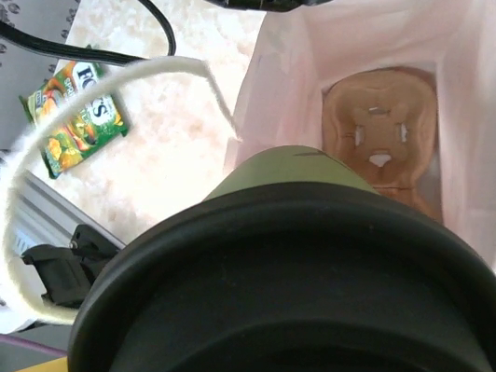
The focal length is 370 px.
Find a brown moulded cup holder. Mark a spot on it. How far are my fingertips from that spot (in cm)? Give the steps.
Where the fingertips would meet: at (300, 362), depth ≈ 9.3 cm
Brown moulded cup holder: at (379, 113), depth ≈ 39.0 cm
Ahead = object depth - fingertip depth = 39.0 - 9.3 = 29.7 cm
Right of the fingertips ≈ 8.6 cm
Down from the fingertips ≈ -15.3 cm
Distance = √(ahead² + right² + down²) = √(29.7² + 8.6² + (-15.3)²) = 34.5 cm
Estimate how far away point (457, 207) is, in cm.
37.4
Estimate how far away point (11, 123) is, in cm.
59.0
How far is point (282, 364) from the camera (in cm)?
6.2
